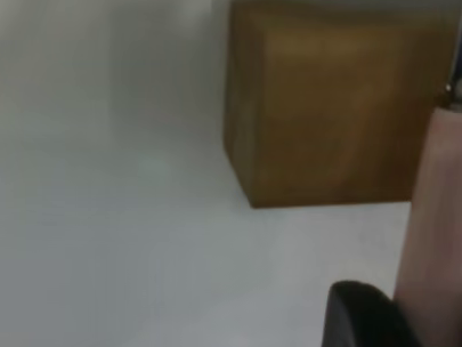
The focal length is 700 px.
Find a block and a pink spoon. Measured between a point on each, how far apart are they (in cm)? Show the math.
Block: pixel (332, 99), depth: about 11.2 cm
Pink spoon: pixel (446, 225), depth: about 10.9 cm
Offset in the image plane: about 2.6 cm
Depth offset = 11.2 - 10.9 = 0.3 cm
Straight-line distance = sqrt(offset in the image plane^2 + depth offset^2) = sqrt(2.6^2 + 0.3^2) = 2.6 cm
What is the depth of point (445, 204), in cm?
10.9
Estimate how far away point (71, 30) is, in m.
0.133
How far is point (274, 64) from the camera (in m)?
0.109
